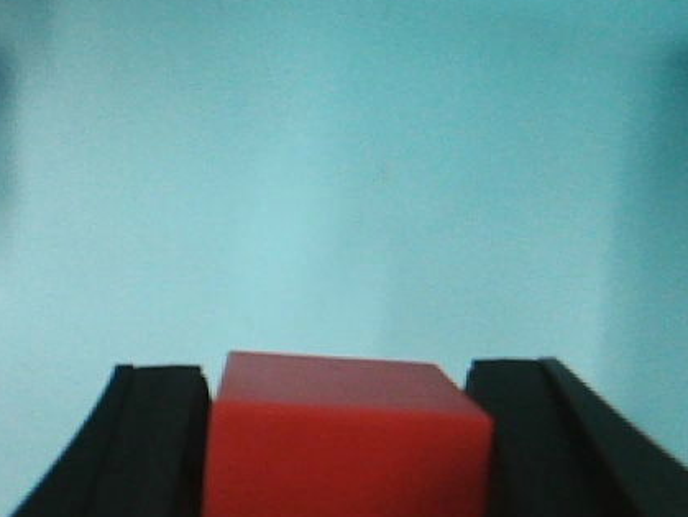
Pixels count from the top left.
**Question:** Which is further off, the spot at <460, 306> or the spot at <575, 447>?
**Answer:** the spot at <460, 306>

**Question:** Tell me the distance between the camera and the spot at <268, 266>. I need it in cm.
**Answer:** 18 cm

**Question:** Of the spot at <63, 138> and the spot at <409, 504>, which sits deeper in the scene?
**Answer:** the spot at <63, 138>

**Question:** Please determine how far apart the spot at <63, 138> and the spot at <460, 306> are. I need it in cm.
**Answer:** 10 cm

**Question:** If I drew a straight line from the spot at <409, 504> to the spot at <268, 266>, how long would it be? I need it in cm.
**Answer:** 10 cm

